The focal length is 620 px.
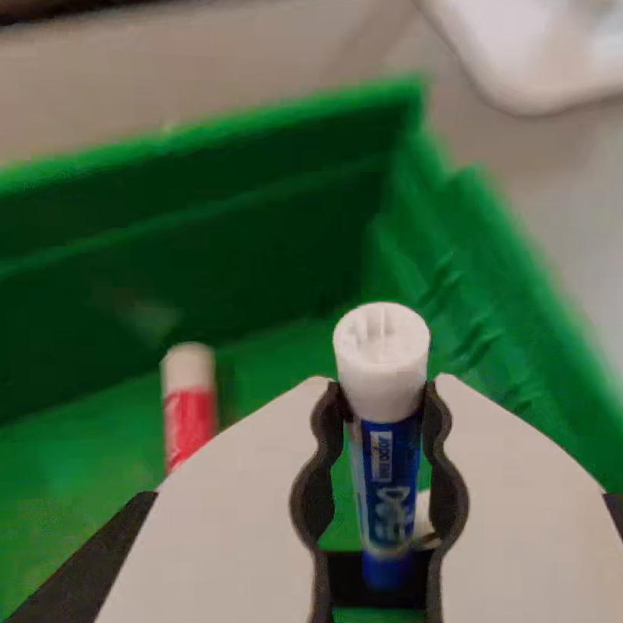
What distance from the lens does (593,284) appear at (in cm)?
30.4

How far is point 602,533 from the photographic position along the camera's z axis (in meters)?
0.079

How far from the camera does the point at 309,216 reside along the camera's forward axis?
0.225 meters

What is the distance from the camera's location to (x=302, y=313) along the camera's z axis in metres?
0.271

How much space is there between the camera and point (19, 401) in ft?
0.756

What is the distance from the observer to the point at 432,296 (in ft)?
0.714

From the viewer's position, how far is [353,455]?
0.139 meters

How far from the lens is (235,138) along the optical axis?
188 mm
